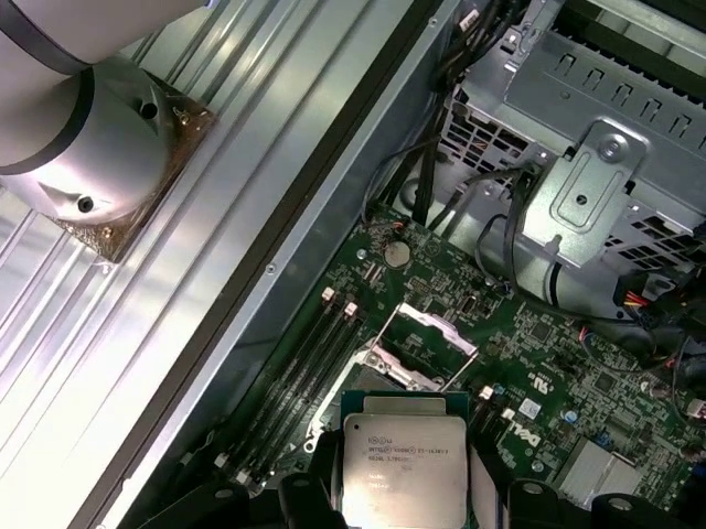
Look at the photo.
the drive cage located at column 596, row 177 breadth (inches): 1.9
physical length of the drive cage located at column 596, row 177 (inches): 3.0
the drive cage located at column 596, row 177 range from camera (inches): 10.0
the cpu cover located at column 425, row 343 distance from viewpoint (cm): 33.4
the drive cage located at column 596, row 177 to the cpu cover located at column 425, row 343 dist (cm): 16.1
